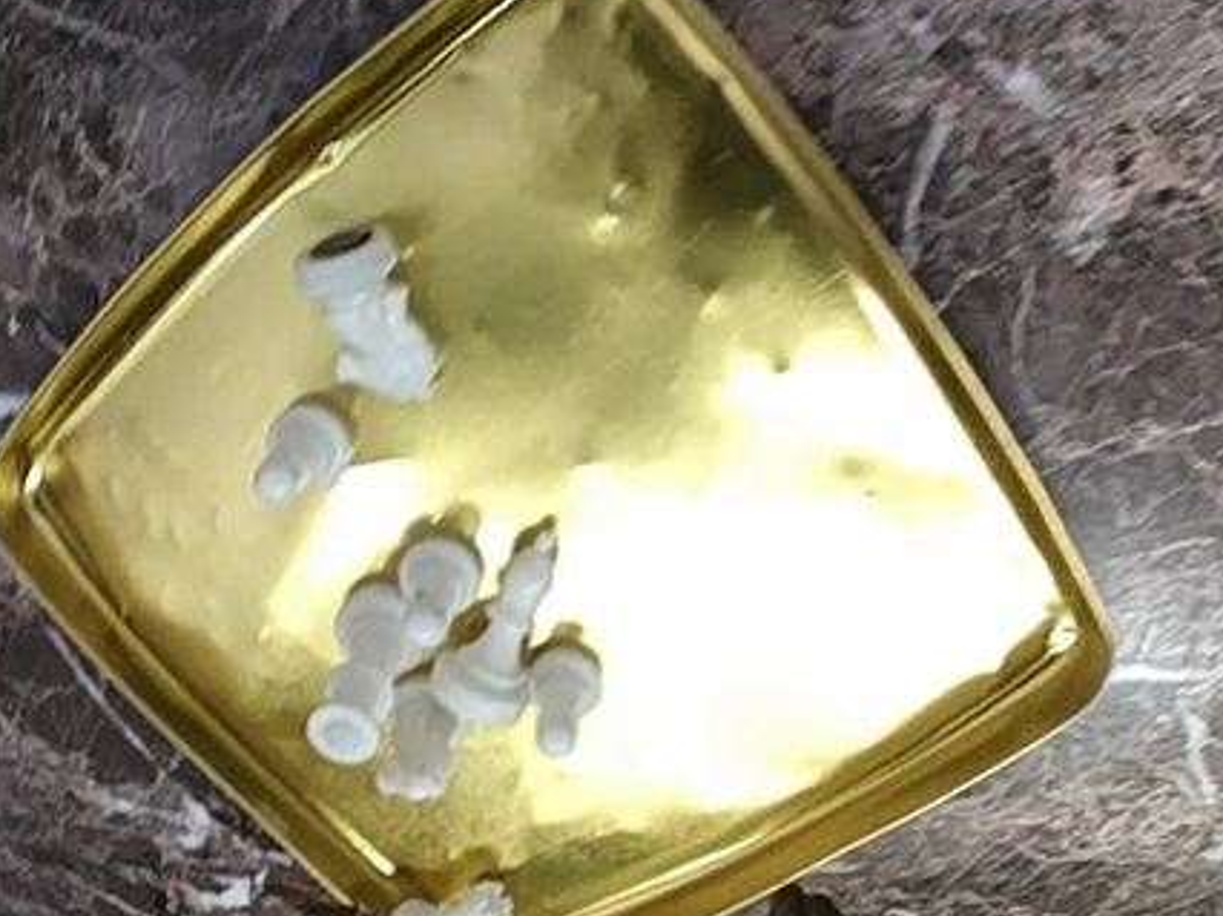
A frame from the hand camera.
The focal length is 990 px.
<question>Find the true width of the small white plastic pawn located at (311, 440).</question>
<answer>1.4 centimetres</answer>
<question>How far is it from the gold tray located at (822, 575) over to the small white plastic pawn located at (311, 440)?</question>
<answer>9.8 centimetres</answer>
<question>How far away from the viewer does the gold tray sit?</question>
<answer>18.0 centimetres</answer>
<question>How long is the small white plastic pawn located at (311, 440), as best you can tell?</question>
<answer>2.0 centimetres</answer>
